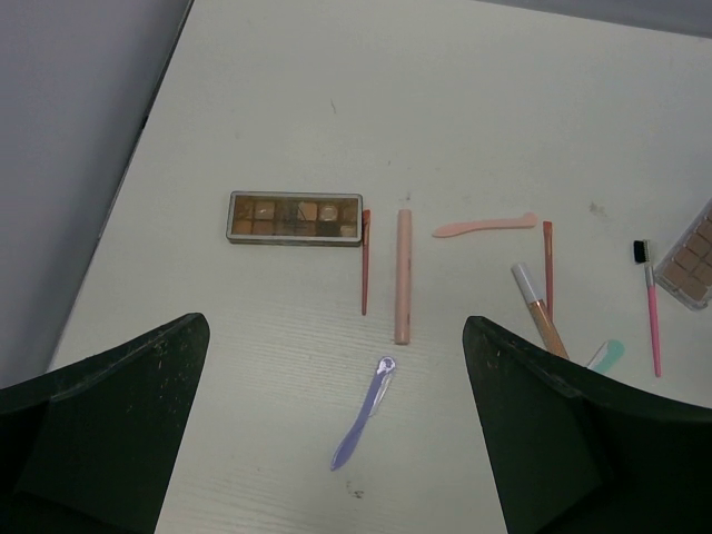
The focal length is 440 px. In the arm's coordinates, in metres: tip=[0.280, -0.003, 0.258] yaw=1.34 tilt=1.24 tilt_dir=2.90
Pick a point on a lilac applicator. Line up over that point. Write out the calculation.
Lilac applicator: at (364, 415)
Spot straight below the gripper: (334, 392)
Error right in the image ≈ 0.026 m
Error up in the image ≈ -0.020 m
Image right, in the arm's axes = (cos(yaw), sin(yaw)) = (cos(1.34), sin(1.34)) = (0.229, 0.973)
Image up, in the arm's axes = (-sin(yaw), cos(yaw)) = (-0.973, 0.229)
Move = error right × image right + error up × image up = 0.026 × (0.229, 0.973) + (-0.020) × (-0.973, 0.229) = (0.025, 0.021) m
Target = tip + move = (0.280, -0.003) + (0.025, 0.021) = (0.305, 0.018) m
Distance to move = √(0.025² + 0.021²) = 0.033 m
Lined up before moving (within 0.02 m)? 0.033 ≥ 0.02, so no
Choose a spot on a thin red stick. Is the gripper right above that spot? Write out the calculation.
Thin red stick: at (366, 261)
Spot straight below the gripper: (334, 392)
Error right in the image ≈ 0.028 m
Error up in the image ≈ 0.120 m
Image right, in the arm's axes = (cos(yaw), sin(yaw)) = (cos(1.34), sin(1.34)) = (0.229, 0.973)
Image up, in the arm's axes = (-sin(yaw), cos(yaw)) = (-0.973, 0.229)
Move = error right × image right + error up × image up = 0.028 × (0.229, 0.973) + 0.120 × (-0.973, 0.229) = (-0.110, 0.055) m
Target = tip + move = (0.280, -0.003) + (-0.110, 0.055) = (0.170, 0.052) m
Distance to move = √((-0.110)² + 0.055²) = 0.123 m
Lined up (within 0.02 m)? 0.123 ≥ 0.02, so no
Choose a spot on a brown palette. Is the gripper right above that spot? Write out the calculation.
Brown palette: at (295, 217)
Spot straight below the gripper: (334, 392)
Error right in the image ≈ -0.041 m
Error up in the image ≈ 0.161 m
Image right, in the arm's axes = (cos(yaw), sin(yaw)) = (cos(1.34), sin(1.34)) = (0.229, 0.973)
Image up, in the arm's axes = (-sin(yaw), cos(yaw)) = (-0.973, 0.229)
Move = error right × image right + error up × image up = -0.041 × (0.229, 0.973) + 0.161 × (-0.973, 0.229) = (-0.166, -0.003) m
Target = tip + move = (0.280, -0.003) + (-0.166, -0.003) = (0.114, -0.006) m
Distance to move = √((-0.166)² + (-0.003)²) = 0.166 m
Lined up (within 0.02 m)? 0.166 ≥ 0.02, so no
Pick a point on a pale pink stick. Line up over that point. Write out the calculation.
Pale pink stick: at (401, 277)
Spot straight below the gripper: (334, 392)
Error right in the image ≈ 0.060 m
Error up in the image ≈ 0.103 m
Image right, in the arm's axes = (cos(yaw), sin(yaw)) = (cos(1.34), sin(1.34)) = (0.229, 0.973)
Image up, in the arm's axes = (-sin(yaw), cos(yaw)) = (-0.973, 0.229)
Move = error right × image right + error up × image up = 0.060 × (0.229, 0.973) + 0.103 × (-0.973, 0.229) = (-0.086, 0.082) m
Target = tip + move = (0.280, -0.003) + (-0.086, 0.082) = (0.194, 0.079) m
Distance to move = √((-0.086)² + 0.082²) = 0.119 m
Lined up before moving (within 0.02 m)? 0.119 ≥ 0.02, so no
